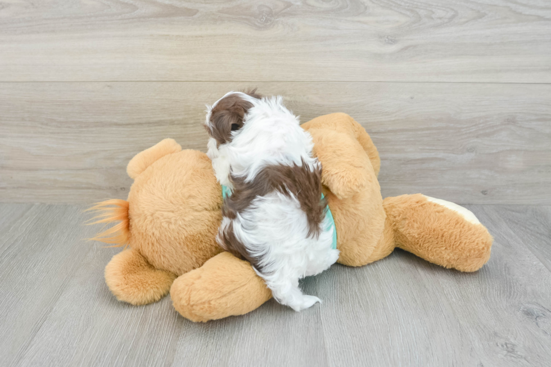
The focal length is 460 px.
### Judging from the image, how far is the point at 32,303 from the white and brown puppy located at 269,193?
32.7 centimetres.

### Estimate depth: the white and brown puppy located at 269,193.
49.2 centimetres.

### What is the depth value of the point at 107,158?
72.7 centimetres.

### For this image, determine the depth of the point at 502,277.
59.0 centimetres.

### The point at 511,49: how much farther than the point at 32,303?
9.9 centimetres.

